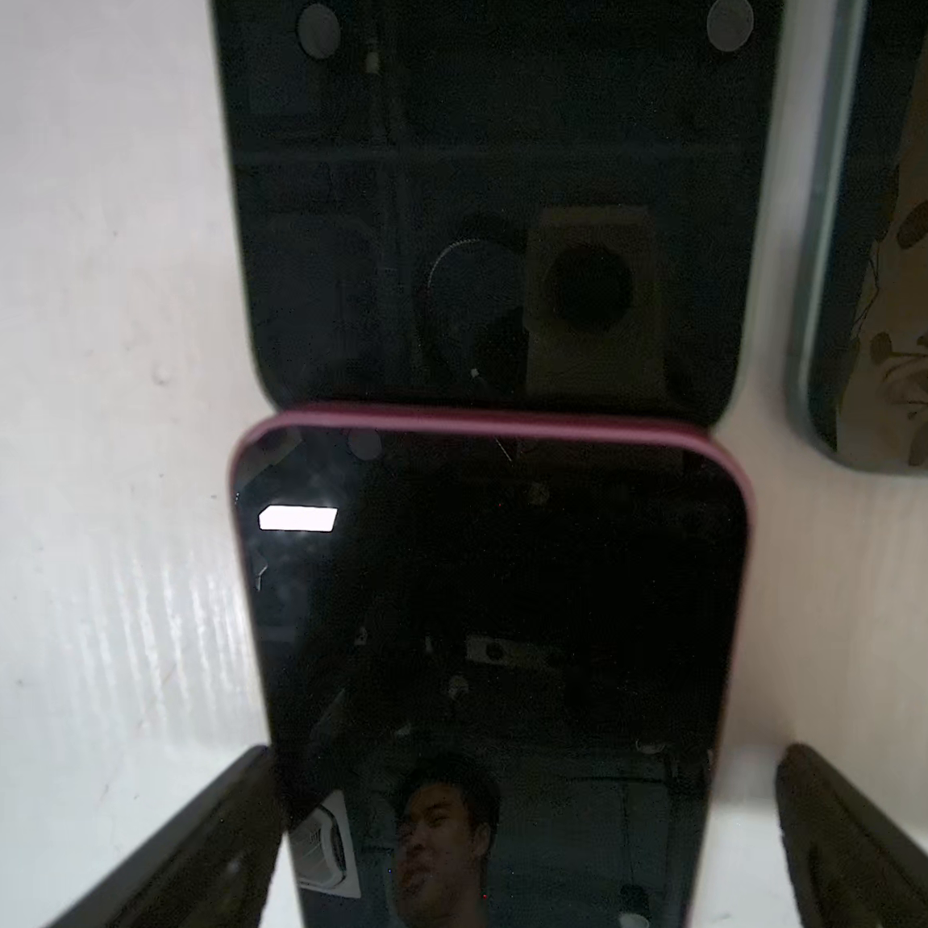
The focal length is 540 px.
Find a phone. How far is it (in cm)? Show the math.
Pixel: (494, 569)
Edge pixels: (263, 684), (725, 684)
Size in pixels = 725 - 263 = 462 px
Real size ≈ 7.4 cm
Distance from the camera = focal length · real size / size in pixels = 540 · 7.4 / 462 = 8.6 cm
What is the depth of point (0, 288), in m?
0.088
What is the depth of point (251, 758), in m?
0.088
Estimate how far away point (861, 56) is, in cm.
6.3
